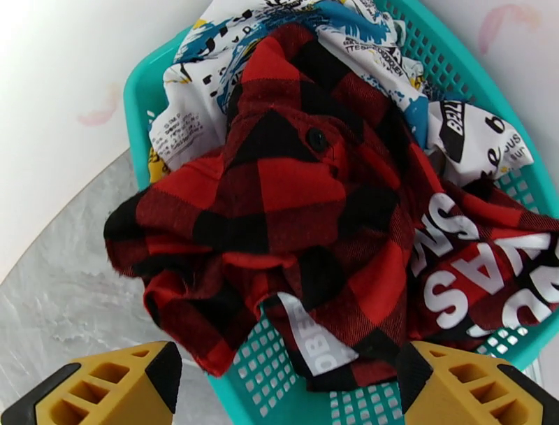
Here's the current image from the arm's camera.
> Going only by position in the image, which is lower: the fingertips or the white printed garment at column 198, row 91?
The fingertips
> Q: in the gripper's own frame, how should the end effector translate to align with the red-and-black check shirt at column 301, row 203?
0.004 meters to the right, 0.029 meters up
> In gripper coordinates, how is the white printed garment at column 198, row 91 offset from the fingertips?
0.069 meters to the left, 0.074 meters up, 0.163 meters forward
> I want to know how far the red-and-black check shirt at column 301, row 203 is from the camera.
About 0.131 meters
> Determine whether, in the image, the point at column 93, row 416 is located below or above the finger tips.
Below
